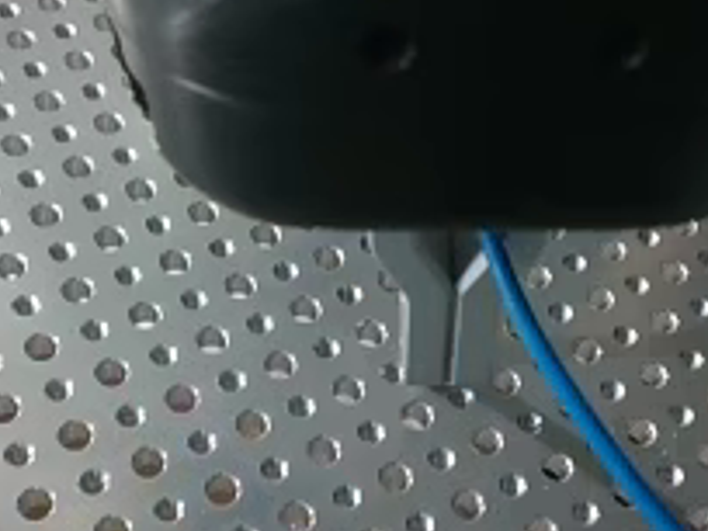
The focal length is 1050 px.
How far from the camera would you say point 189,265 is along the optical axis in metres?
0.30

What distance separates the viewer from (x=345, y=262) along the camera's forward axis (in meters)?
0.31

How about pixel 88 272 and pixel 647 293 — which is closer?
pixel 88 272

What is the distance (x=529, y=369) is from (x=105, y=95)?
0.16m

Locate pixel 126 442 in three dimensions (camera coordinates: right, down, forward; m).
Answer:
(-0.058, 0.045, 0.269)

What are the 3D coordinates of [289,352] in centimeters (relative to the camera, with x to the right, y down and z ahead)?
(-1.8, 2.4, 29.1)

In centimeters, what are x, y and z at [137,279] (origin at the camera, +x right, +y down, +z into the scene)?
(-6.2, 0.4, 30.0)

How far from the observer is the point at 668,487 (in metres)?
0.28

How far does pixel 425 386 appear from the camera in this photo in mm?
290

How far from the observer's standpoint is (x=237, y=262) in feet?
1.01

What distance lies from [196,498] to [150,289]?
6.4 centimetres

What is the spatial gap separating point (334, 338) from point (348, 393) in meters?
0.02

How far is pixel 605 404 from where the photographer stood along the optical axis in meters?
0.29

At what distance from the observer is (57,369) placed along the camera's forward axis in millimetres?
278

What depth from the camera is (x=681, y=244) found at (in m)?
0.33

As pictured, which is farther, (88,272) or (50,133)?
(50,133)

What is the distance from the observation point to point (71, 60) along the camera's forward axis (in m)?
0.35

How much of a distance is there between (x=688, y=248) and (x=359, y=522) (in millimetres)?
142

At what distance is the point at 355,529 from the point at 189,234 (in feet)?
0.33

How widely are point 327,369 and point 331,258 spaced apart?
4.0 centimetres
